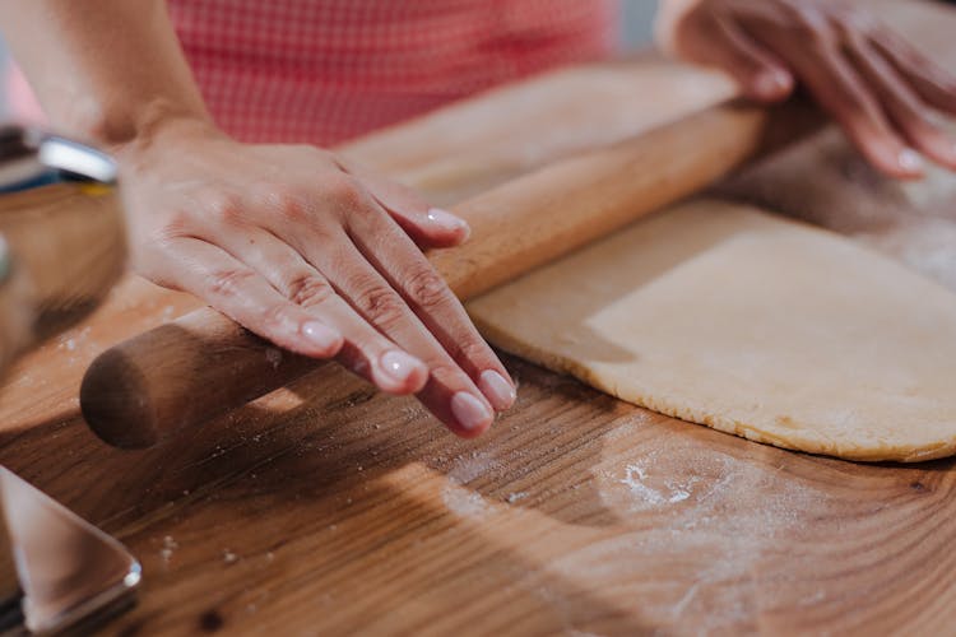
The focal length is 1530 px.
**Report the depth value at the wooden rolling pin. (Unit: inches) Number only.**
25.6

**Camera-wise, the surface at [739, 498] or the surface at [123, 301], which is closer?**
surface at [739, 498]

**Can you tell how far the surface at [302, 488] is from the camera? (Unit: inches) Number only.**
22.1

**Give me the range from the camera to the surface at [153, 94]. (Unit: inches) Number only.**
25.3

